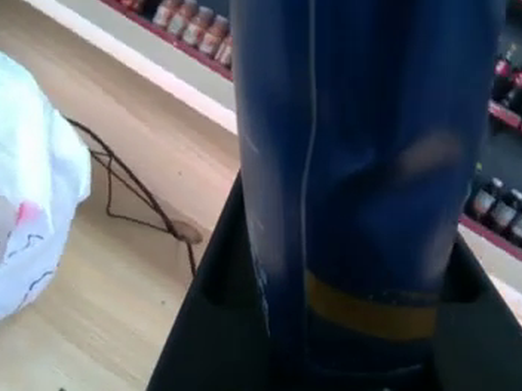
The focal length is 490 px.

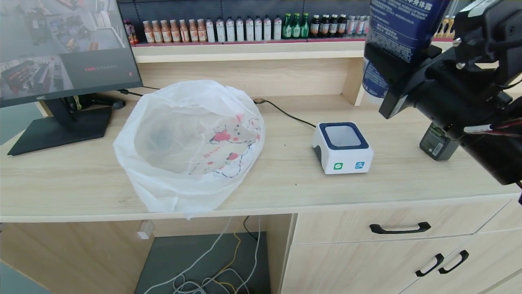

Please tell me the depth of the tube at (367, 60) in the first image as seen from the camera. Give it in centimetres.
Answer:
5 cm
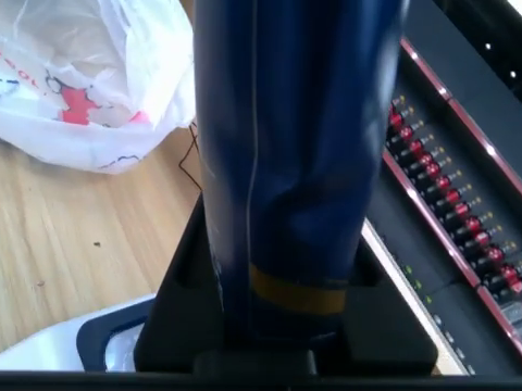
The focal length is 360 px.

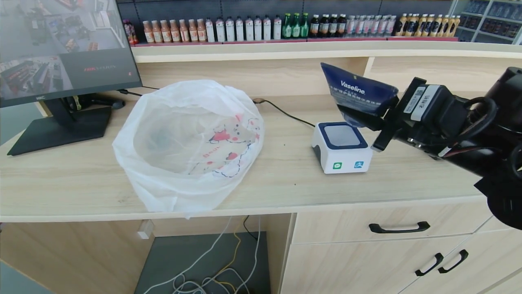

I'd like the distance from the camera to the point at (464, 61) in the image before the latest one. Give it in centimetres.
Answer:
204 cm
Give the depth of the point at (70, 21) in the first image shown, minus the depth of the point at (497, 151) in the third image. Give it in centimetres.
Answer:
-133 cm
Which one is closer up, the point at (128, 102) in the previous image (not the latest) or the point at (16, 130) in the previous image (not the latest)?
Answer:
the point at (16, 130) in the previous image (not the latest)
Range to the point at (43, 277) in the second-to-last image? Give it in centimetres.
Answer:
23 cm
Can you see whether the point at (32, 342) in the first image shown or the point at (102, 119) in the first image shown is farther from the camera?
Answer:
the point at (102, 119) in the first image shown
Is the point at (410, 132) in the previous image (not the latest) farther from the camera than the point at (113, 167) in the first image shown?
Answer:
yes
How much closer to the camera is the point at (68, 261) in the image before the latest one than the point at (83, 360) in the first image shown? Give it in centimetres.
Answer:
12 cm
